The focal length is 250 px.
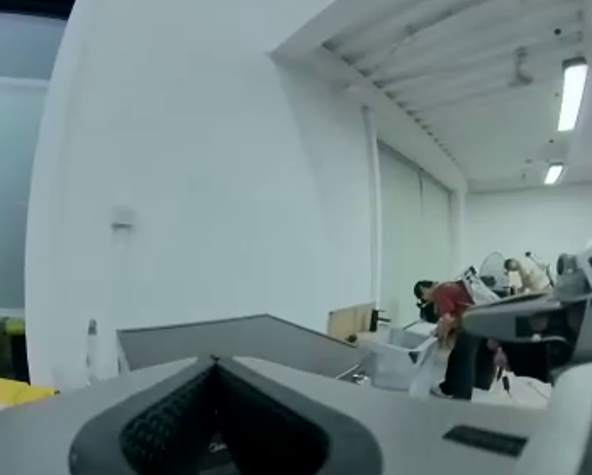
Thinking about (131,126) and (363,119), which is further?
(363,119)

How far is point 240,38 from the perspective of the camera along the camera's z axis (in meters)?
1.327

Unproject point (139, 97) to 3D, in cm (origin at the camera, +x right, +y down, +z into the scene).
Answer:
(-65.5, -64.0, 90.2)

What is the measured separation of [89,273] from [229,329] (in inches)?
23.06

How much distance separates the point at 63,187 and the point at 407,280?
3490 mm

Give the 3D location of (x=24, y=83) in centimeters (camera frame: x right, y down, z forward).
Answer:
(-133.5, -83.8, 70.9)

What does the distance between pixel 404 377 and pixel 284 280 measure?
41.12 inches

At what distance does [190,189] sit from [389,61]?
81.56 inches

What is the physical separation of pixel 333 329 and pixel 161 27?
2.169 metres

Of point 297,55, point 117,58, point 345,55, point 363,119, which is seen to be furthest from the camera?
point 363,119

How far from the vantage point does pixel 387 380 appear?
5.573 ft

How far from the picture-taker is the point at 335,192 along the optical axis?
6.189ft

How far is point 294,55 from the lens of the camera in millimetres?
1557

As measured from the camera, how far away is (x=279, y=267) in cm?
146.8

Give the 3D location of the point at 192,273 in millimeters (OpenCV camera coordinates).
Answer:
(-457, 170, 1081)

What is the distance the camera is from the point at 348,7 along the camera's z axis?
46.48 inches

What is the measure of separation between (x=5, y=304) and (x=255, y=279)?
130.3 cm

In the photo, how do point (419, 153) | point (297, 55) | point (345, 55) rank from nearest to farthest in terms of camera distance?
point (297, 55) < point (345, 55) < point (419, 153)

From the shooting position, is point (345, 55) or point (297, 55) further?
point (345, 55)

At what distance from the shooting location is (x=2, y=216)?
680mm

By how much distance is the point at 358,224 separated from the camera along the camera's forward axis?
2116 millimetres

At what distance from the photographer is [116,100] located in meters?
0.824

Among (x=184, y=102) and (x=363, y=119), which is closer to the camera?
(x=184, y=102)
